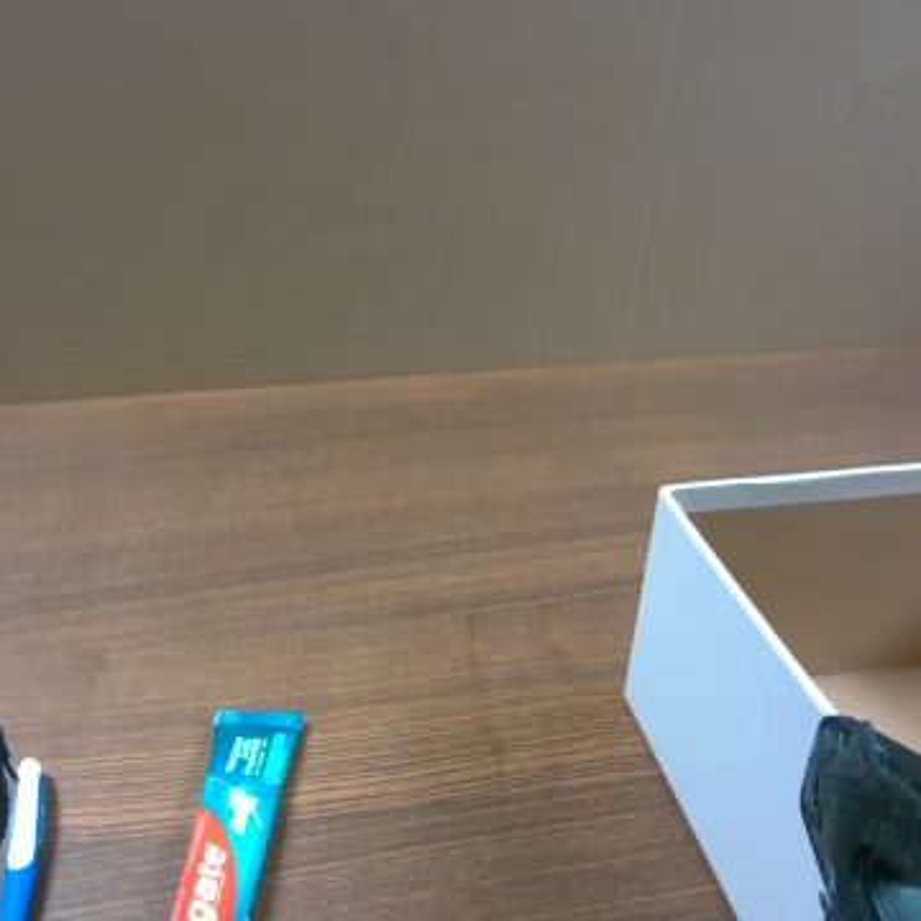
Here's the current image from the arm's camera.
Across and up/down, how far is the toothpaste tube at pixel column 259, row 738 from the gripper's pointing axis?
5.7 centimeters to the left, 16.0 centimeters down

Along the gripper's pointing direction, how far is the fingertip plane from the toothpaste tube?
~16.6 centimeters

